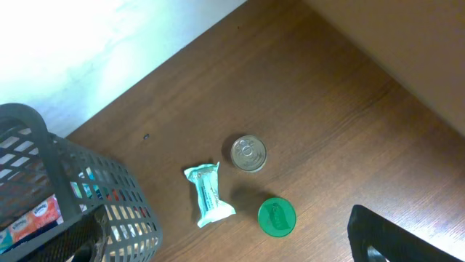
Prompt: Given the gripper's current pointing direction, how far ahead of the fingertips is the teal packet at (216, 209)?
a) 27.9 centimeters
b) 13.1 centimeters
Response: a)

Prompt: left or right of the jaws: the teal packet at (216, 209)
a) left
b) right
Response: a)

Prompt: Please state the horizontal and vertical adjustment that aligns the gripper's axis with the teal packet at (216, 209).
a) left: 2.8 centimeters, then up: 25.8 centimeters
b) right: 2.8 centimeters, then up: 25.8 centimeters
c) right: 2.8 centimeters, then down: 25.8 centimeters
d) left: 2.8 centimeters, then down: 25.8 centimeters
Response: d)

